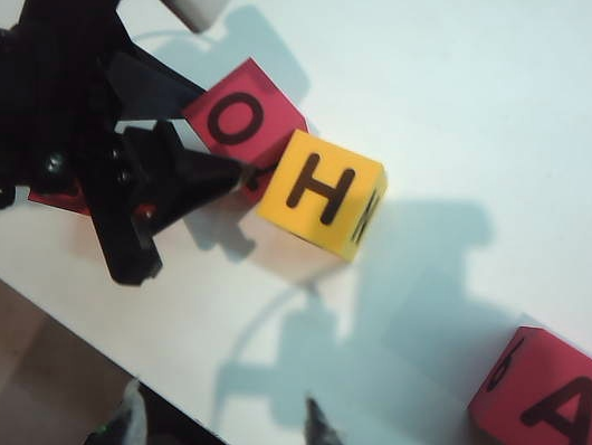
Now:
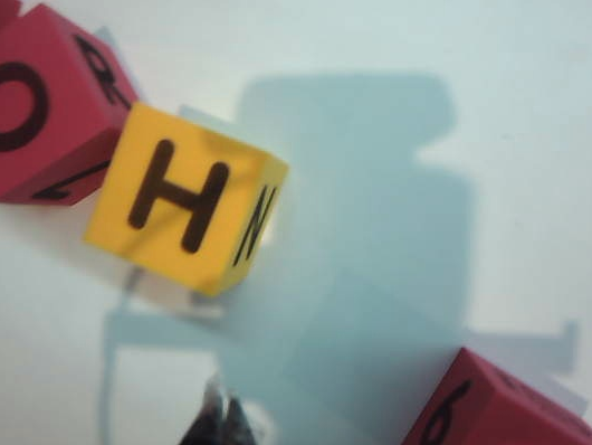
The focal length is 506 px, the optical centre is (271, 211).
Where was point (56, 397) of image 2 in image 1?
[206, 348]
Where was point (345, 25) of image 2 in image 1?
[435, 91]
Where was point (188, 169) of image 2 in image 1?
[328, 172]
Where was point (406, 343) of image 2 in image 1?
[476, 320]
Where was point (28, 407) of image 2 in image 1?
[184, 354]
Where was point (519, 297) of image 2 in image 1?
[567, 288]
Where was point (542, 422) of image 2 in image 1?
[576, 351]
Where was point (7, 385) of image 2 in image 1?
[170, 337]
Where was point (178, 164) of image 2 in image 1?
[321, 168]
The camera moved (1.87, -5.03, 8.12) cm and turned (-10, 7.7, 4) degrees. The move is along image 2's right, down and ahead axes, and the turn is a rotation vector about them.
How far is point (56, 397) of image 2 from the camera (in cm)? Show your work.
In image 1: (206, 348)
Lens distortion: small
Corrected for the turn = (206, 348) rotated by (10, -7.7, -4) degrees = (145, 265)
Shift in y = 265 - 397 = -132 px
Pixels from centre = 265 - 211 = 54 px
Depth = (focal length × move down - pixels from centre × move ahead) / shift = (506 × (-5.03) - 54 × 8.12) / (-132) = (-2545.18 - 438.48) / (-132) = -2983.66 / (-132) = 22.6 cm
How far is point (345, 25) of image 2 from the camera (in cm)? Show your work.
In image 1: (435, 91)
Lens distortion: small
Corrected for the turn = (435, 91) rotated by (10, -7.7, -4) degrees = (358, -11)
Shift in y = -11 - 25 = -36 px
Pixels from centre = -11 - 211 = -222 px
Depth = (focal length × move down - pixels from centre × move ahead) / shift = (506 × (-5.03) - (-222) × 8.12) / (-36) = (-2545.18 - (-1802.64)) / (-36) = -742.54 / (-36) = 20.6 cm
